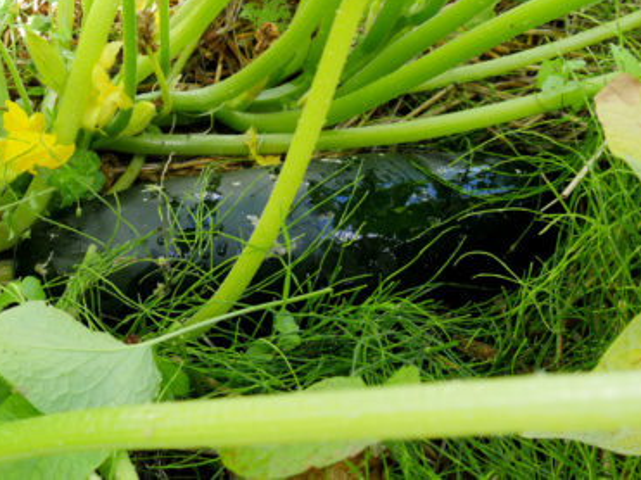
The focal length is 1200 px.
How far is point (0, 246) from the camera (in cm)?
103.7
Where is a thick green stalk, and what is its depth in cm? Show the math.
Position in the image: (363, 132)
Opposite edges: (99, 147), (612, 75)
Span in the image = √((612 − 99)² + (147 − 75)²) = 518 px
Physical span ≈ 45.6 cm
Distance = focal length × physical span / span in the image = 1200 × 45.6 / 518 = 105.6 cm
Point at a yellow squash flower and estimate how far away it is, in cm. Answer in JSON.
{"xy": [25, 147], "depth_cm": 98.6}
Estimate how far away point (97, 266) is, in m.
0.99
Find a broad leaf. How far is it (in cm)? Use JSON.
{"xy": [61, 360], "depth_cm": 78.3}
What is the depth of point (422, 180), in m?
1.07
